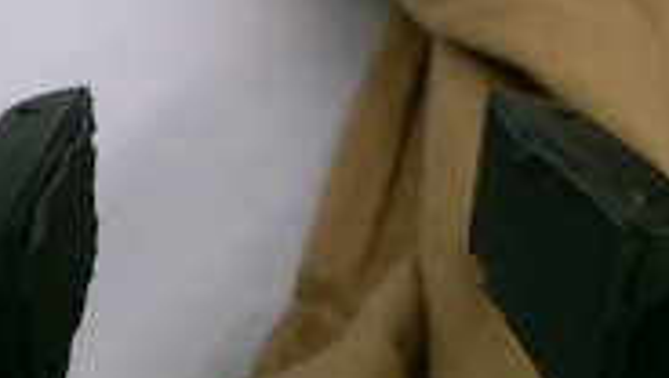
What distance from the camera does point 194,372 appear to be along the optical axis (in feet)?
0.487

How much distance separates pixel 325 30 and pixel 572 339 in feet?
0.385

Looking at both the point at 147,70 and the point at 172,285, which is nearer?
the point at 172,285

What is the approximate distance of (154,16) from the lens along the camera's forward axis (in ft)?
0.596

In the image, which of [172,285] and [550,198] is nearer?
[550,198]

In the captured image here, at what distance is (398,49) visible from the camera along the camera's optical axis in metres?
0.178

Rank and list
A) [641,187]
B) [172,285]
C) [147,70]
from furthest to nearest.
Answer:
[147,70] > [172,285] > [641,187]

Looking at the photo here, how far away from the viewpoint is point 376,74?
0.177 metres

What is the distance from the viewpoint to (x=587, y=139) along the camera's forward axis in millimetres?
92

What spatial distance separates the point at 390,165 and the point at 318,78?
28mm

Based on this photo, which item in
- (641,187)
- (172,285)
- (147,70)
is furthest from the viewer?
(147,70)

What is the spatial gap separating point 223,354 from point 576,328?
0.083 m

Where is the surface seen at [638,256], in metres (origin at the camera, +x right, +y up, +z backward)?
(0.027, -0.006, -0.077)

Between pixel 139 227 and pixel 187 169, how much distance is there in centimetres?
1.6

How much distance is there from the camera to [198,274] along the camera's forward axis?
0.157m

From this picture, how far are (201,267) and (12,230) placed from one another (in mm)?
87

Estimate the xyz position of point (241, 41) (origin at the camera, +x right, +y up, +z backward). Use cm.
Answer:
(-2.2, 3.4, -18.1)

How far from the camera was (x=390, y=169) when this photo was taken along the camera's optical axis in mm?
168

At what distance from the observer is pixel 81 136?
0.092 m

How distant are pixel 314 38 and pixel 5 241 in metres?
0.125

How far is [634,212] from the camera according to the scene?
0.257 feet

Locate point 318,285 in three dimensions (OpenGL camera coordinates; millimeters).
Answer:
(-4, -19, -156)
